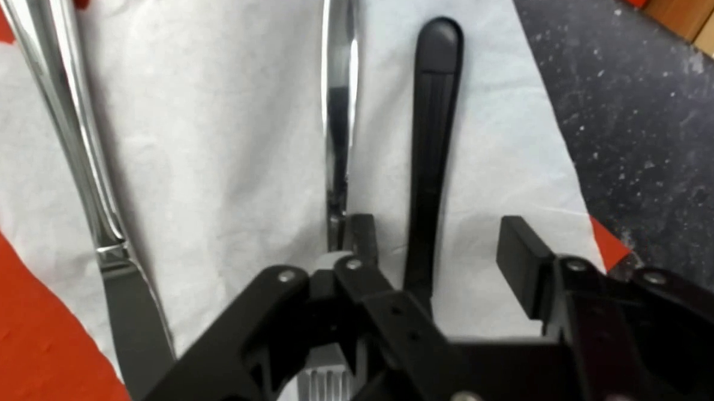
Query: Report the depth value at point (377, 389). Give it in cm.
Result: 8
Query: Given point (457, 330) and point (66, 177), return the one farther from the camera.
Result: point (457, 330)
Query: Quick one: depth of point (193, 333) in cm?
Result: 17
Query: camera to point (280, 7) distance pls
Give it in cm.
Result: 14
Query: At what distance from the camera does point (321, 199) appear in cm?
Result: 16
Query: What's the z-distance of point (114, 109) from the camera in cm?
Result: 15
